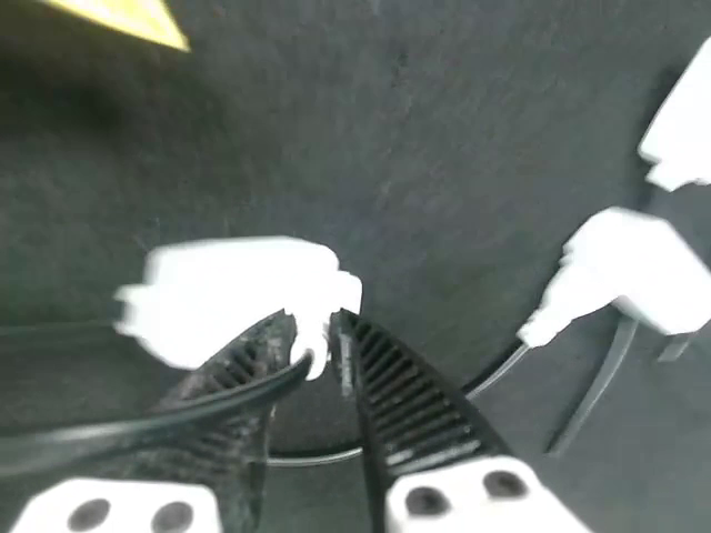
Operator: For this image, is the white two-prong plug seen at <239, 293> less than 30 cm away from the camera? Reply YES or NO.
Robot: YES.
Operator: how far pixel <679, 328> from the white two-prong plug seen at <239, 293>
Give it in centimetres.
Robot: 16 cm.
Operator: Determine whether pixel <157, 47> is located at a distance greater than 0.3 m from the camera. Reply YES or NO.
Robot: NO.
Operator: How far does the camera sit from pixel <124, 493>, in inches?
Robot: 3 in.
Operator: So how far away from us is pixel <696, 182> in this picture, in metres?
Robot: 0.20 m.
